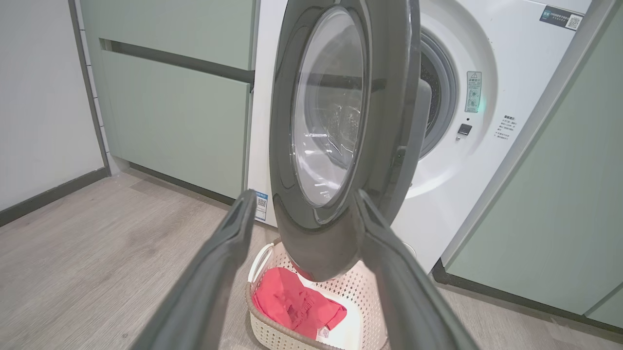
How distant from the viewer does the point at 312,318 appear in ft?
1.712

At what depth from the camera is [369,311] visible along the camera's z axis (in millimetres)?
555

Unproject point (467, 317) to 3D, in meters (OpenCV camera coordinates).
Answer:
(0.444, 0.425, 0.659)

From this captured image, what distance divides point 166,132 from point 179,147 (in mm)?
57

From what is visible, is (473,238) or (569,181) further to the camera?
(473,238)

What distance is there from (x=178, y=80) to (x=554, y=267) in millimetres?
1102

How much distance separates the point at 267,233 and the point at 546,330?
889mm

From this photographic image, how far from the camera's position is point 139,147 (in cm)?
81.7

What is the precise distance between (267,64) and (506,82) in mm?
489

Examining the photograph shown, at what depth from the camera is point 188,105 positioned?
67.8 centimetres

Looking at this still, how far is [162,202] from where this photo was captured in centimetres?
84.4

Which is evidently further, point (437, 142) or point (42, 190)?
point (42, 190)

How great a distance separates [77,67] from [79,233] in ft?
1.642

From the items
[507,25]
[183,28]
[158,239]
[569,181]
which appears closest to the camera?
[507,25]

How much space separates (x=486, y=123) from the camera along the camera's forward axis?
0.480 m

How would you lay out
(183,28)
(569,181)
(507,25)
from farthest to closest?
(183,28), (569,181), (507,25)

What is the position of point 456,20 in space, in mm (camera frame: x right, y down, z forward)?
(266, -270, 424)

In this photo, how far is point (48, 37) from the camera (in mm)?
603

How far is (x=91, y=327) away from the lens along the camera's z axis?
0.472 metres

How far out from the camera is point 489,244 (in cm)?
59.5

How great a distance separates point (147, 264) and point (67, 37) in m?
0.687

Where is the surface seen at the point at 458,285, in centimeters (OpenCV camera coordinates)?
(45.3, 36.1, 72.0)

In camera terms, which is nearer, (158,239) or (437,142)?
(437,142)
